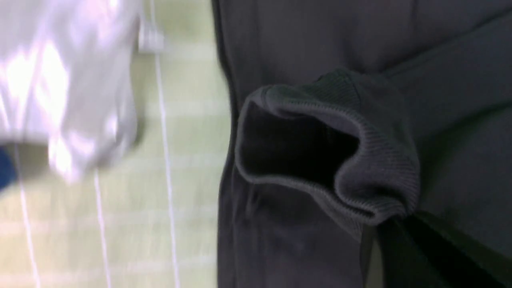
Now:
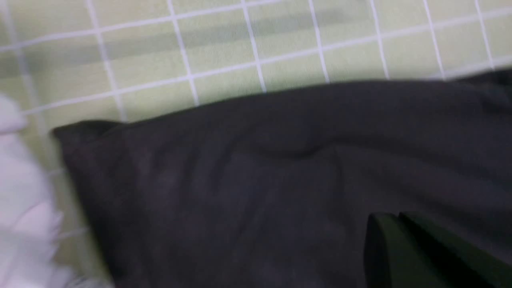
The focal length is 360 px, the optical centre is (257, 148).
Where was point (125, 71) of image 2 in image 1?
out of view
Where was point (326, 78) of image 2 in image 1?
out of view
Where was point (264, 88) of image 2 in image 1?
out of view
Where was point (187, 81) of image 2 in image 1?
out of view
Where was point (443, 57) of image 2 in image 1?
out of view
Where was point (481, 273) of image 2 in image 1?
on the gripper
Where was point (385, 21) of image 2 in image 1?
out of view
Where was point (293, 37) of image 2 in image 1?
out of view
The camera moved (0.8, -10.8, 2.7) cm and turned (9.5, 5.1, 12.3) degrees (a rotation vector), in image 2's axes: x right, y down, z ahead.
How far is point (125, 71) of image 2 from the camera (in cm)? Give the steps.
Match in image 1: out of view, so can't triangulate
Estimated depth ≈ 20.8 cm
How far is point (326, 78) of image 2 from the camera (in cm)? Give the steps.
Match in image 1: out of view, so can't triangulate
Estimated depth ≈ 23.7 cm
